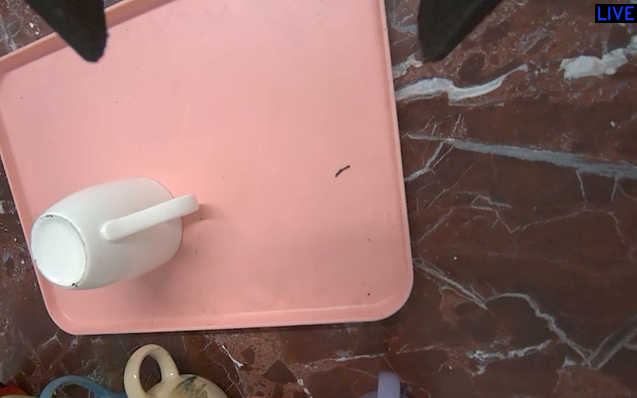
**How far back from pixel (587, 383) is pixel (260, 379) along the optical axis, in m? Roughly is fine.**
0.05 m

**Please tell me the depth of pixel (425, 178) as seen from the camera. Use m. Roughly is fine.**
0.30 m

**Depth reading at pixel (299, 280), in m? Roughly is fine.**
0.32 m

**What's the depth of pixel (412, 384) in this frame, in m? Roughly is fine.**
0.32 m

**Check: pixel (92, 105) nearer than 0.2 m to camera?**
No

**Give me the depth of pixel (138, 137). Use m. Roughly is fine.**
0.33 m

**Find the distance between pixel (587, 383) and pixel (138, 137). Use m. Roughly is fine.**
0.40 m

